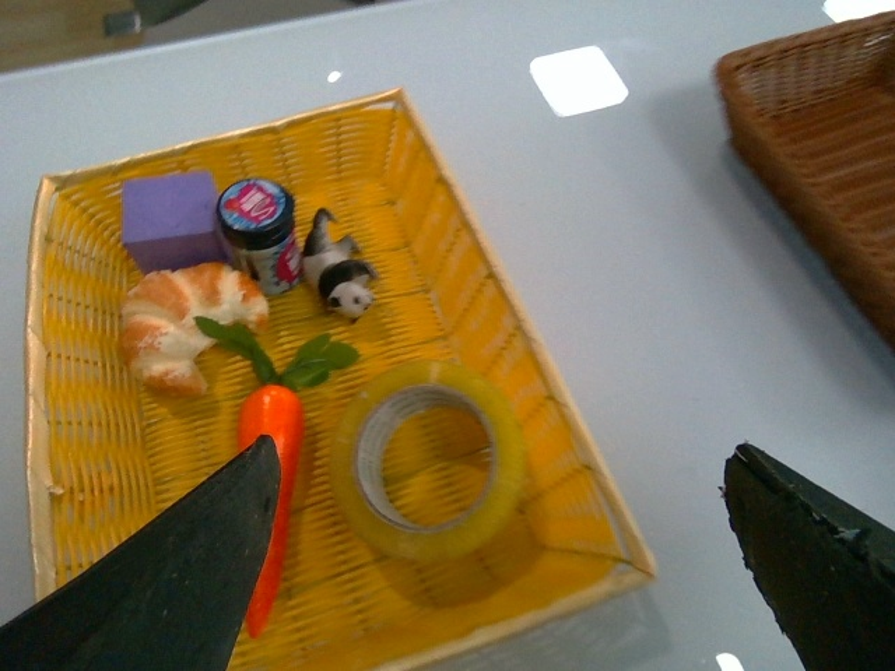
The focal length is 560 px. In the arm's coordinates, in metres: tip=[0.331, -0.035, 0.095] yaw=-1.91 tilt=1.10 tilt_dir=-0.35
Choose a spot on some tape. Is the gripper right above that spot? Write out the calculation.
Tape: pixel (506, 469)
Where the gripper would land: (441, 618)
Error right in the image ≈ 0.031 m
Error up in the image ≈ 0.067 m
Image right, in the arm's axes = (cos(yaw), sin(yaw)) = (cos(-1.91), sin(-1.91)) = (-0.333, -0.943)
Image up, in the arm's axes = (-sin(yaw), cos(yaw)) = (0.943, -0.333)
Move = error right * image right + error up * image up = 0.031 * (-0.333, -0.943) + 0.067 * (0.943, -0.333) = (0.053, -0.052) m
New position = tip + move = (0.331, -0.035) + (0.053, -0.052) = (0.384, -0.087) m
Length of the move = sqrt(0.053^2 + (-0.052)^2) = 0.074 m
Lined up (within 0.02 m)? 0.074 >= 0.02, so no
